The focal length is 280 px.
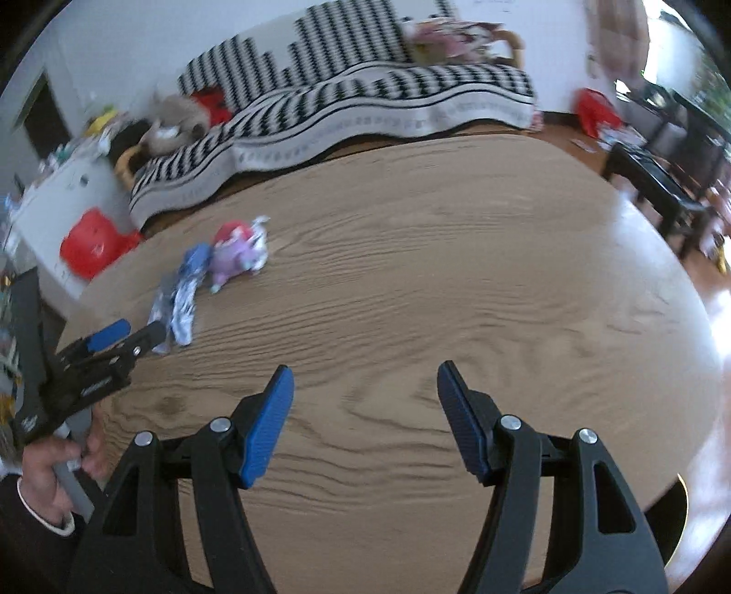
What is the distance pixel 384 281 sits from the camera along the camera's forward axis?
241mm

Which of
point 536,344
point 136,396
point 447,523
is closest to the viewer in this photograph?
point 447,523

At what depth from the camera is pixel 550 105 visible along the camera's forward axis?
4.102 feet

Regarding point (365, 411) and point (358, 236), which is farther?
point (358, 236)

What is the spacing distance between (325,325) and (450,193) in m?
0.208

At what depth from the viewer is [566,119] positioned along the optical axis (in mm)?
1302

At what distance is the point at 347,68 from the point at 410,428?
1.390m

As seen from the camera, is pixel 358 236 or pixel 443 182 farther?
pixel 443 182

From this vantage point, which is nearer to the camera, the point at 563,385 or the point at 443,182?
the point at 563,385

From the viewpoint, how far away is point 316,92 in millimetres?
771

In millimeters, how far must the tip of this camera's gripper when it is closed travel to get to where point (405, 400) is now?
61

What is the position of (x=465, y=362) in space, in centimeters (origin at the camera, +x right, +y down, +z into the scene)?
(6.8, 4.3, 18.2)

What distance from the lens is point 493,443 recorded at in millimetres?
68

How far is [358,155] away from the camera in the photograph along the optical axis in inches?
16.26

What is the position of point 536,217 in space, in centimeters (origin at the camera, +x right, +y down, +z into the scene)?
(18.0, -8.6, 24.9)

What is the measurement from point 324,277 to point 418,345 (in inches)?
4.42

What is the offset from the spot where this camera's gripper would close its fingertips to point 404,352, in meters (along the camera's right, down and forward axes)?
(0.025, 0.002, 0.068)

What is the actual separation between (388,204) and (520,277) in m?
0.169

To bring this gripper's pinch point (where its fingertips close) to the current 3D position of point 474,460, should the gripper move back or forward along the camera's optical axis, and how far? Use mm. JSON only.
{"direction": "back", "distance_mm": 62}

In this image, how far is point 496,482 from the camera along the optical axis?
59 mm

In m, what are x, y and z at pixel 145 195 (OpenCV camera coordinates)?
(-0.898, -0.422, 0.813)

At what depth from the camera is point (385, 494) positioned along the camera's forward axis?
0.141m

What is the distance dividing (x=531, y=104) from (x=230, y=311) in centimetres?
108.6

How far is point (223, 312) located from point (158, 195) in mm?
974

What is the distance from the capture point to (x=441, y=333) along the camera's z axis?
20.0cm

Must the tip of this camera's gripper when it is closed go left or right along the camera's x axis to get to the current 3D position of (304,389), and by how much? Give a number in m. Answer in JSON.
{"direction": "left", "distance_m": 0.047}

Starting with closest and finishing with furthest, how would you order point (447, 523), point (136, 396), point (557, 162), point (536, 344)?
point (447, 523) < point (536, 344) < point (136, 396) < point (557, 162)
